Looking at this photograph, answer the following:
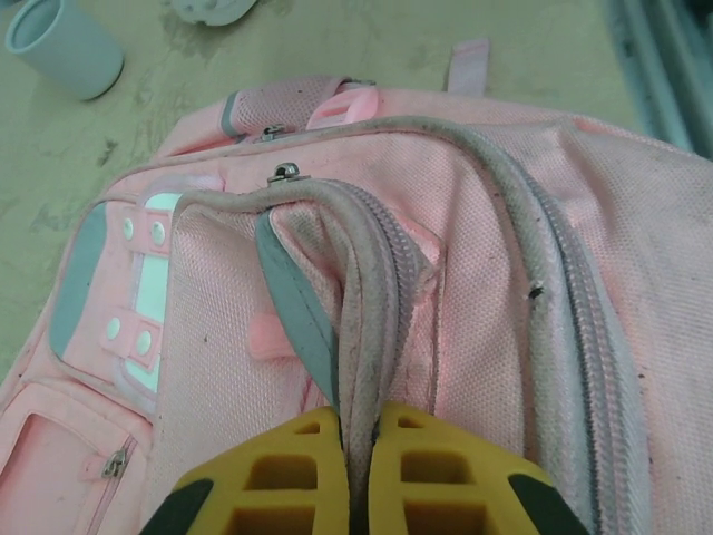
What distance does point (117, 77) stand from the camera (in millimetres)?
465

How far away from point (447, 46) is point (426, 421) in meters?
0.32

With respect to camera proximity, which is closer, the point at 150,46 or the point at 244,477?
the point at 244,477

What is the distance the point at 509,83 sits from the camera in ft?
0.97

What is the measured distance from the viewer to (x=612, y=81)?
27.2 cm

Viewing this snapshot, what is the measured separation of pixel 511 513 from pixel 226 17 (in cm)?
46.5

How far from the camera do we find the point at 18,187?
1.517 feet

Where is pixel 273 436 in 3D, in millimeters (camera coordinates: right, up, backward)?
(-14, -29, -76)

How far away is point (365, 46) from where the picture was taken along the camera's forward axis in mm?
354

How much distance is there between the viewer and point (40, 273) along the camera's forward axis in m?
0.40

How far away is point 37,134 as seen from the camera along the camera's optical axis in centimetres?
48.5

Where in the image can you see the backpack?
[501, 280]

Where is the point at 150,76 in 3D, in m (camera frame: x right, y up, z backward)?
(-0.207, 0.196, -0.445)

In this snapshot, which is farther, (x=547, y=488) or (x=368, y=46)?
(x=368, y=46)

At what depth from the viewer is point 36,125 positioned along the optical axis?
49.2 centimetres

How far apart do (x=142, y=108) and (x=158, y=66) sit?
52 millimetres

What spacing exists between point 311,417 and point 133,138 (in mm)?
424
